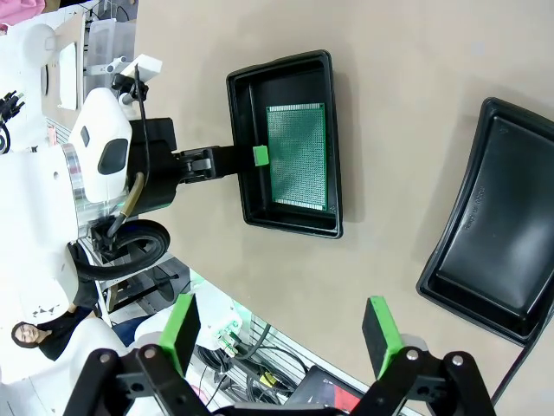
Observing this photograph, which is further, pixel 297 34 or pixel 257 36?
pixel 257 36

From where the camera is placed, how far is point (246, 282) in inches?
19.06

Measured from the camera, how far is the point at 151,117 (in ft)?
1.711

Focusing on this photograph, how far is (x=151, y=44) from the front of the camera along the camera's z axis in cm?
46.6

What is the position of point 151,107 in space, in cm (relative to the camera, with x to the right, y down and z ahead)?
(-23.0, -20.2, 51.5)

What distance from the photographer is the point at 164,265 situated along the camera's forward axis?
8.661 feet

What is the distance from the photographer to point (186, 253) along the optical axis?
57.7cm

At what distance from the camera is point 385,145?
28.2 cm

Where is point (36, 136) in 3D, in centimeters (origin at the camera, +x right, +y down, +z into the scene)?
(-211.0, -71.4, 208.9)

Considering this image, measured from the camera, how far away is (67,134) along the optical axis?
139.0 cm

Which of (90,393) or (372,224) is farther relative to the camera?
(372,224)

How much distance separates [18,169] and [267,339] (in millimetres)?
674

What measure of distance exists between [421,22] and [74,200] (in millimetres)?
329

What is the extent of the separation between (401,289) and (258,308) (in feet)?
0.812

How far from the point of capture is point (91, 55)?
54.74 inches

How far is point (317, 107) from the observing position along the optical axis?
313 millimetres

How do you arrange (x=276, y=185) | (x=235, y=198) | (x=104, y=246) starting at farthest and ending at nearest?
(x=235, y=198)
(x=276, y=185)
(x=104, y=246)

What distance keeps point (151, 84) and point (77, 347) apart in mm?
583

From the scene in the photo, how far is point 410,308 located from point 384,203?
0.123m

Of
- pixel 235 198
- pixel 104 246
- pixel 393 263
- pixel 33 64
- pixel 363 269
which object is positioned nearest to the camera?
pixel 104 246

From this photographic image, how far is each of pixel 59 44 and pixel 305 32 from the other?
168.9cm

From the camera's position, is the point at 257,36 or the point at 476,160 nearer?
the point at 476,160

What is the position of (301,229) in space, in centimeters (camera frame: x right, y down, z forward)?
(2.9, 1.3, 34.4)
